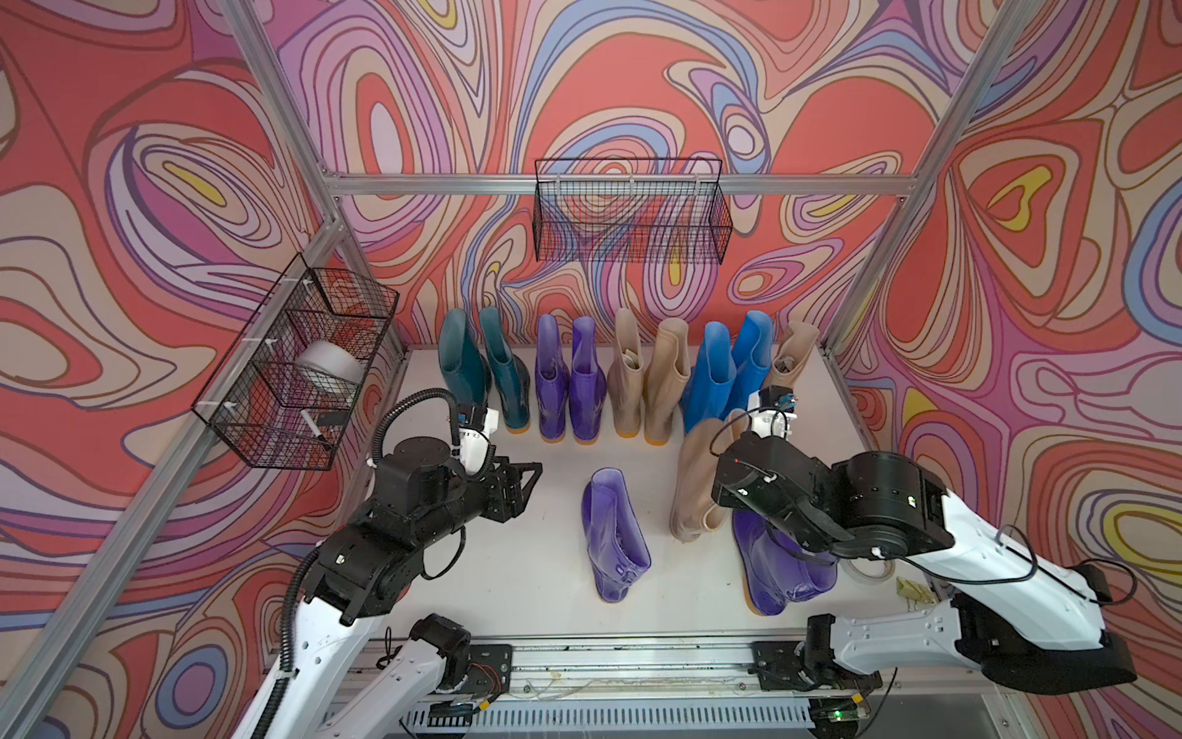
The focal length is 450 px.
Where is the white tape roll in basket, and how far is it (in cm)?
(327, 357), 74.9 cm
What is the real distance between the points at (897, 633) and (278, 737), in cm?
66.3
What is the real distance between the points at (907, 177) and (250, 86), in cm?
121.2
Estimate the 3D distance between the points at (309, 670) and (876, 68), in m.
1.162
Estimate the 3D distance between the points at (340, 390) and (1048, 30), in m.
1.215
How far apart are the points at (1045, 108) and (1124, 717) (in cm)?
84.3
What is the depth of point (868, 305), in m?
1.110
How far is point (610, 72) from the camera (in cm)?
79.1
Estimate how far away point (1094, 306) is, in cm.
60.4
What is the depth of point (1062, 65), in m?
0.648
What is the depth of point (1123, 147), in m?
0.571
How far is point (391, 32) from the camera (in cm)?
74.2
